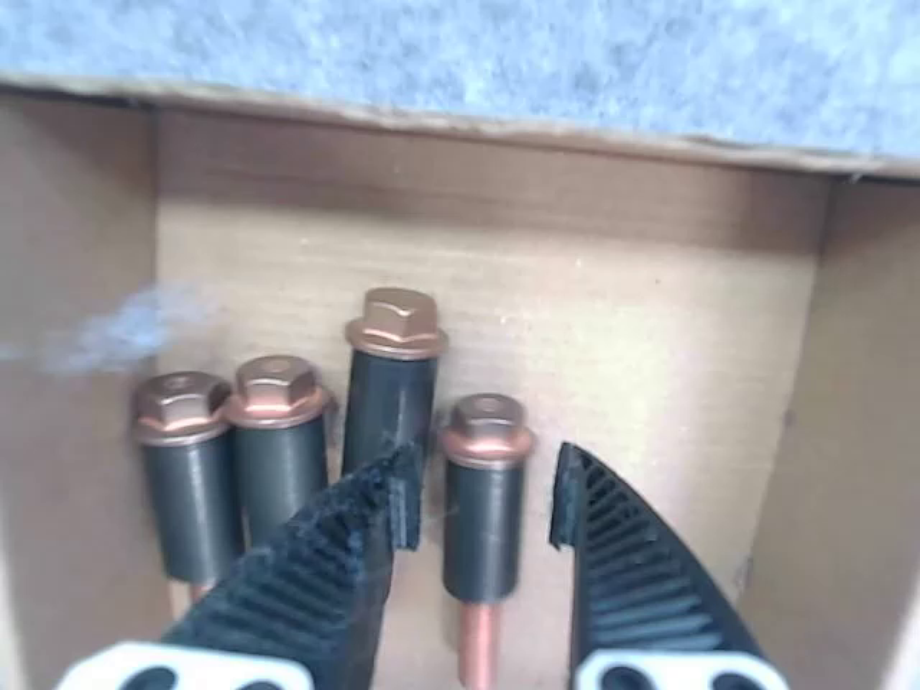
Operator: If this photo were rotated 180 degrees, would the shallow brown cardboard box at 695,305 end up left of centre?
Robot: Yes.
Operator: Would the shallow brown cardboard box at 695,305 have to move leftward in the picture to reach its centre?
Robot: Yes.
